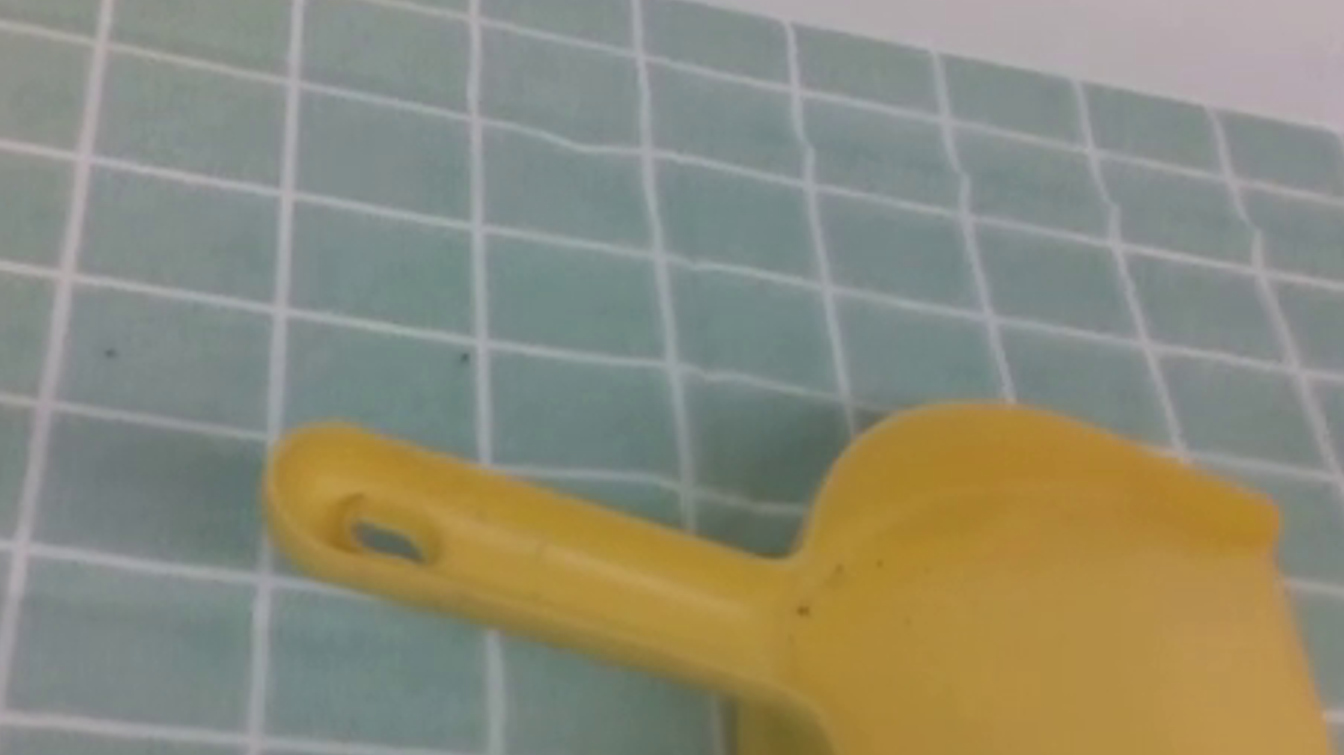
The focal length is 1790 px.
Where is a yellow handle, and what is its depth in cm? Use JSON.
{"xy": [376, 515], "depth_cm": 32.7}
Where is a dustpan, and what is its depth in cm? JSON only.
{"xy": [1030, 726], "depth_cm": 42.0}
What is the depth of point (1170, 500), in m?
0.465
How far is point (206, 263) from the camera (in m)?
0.448
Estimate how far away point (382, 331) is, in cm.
45.0
